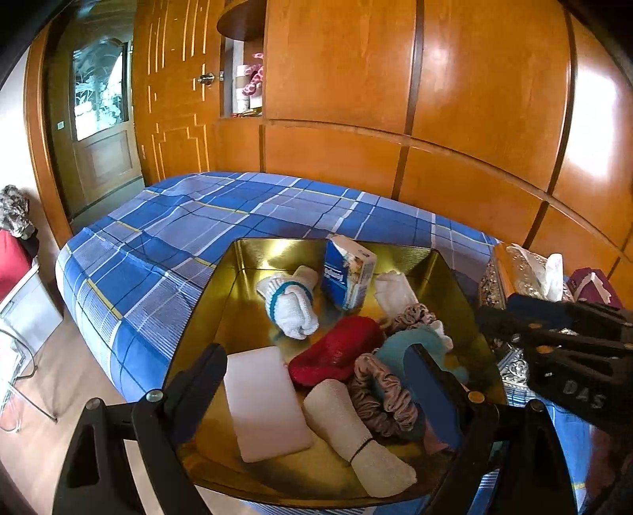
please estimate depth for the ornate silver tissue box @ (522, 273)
It's 19.3 centimeters away.
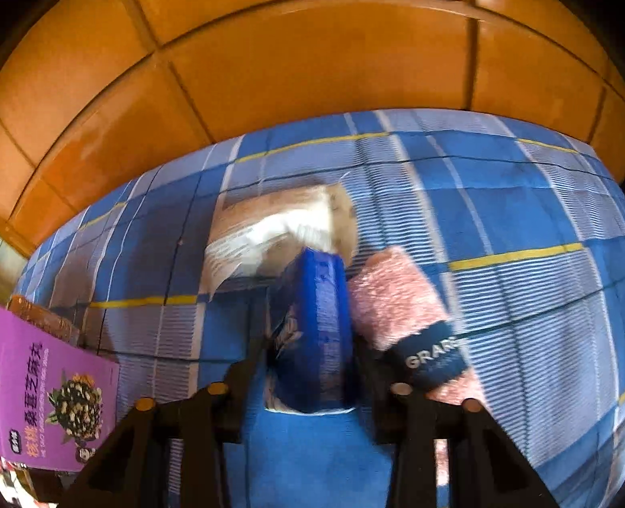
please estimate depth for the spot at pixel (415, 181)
It's 18.2 centimeters away.
